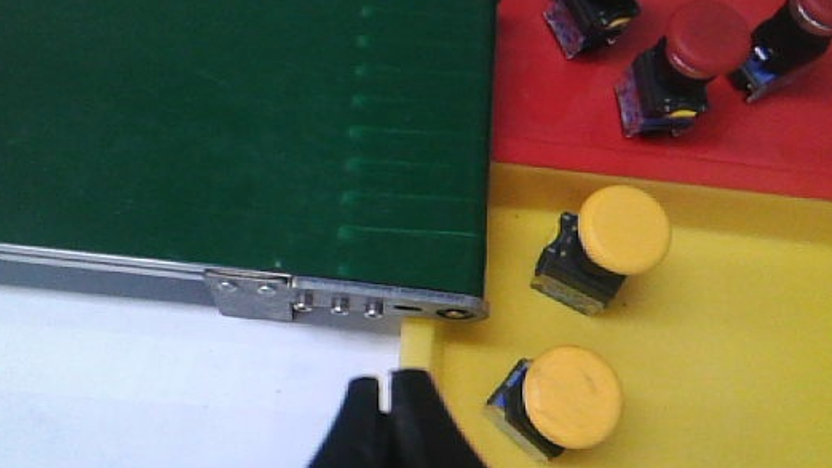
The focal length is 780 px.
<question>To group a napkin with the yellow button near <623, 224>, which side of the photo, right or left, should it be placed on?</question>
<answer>right</answer>
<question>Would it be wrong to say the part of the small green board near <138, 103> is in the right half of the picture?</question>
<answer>yes</answer>
